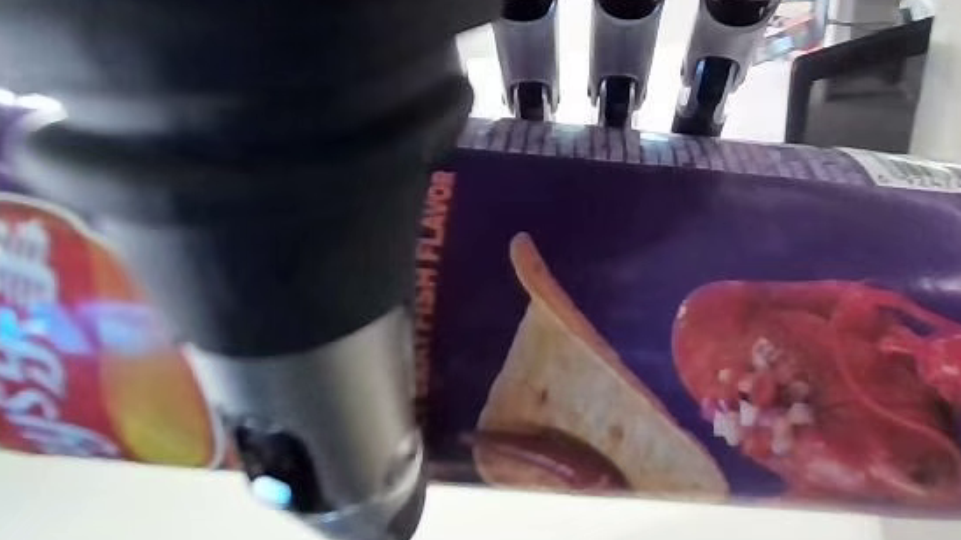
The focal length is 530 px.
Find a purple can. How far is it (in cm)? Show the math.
Position in the image: (658, 316)
Edge pixels: (758, 500), (783, 147)
Apparent span = √((783 − 758)² + (500 − 147)²) = 354 px
Actual span ≈ 6.7 cm
Depth = focal length × actual span ÷ apparent span = 530 × 6.7 ÷ 354 = 10.0 cm
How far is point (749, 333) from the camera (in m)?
0.094
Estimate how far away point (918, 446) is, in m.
0.092
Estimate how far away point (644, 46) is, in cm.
13.5
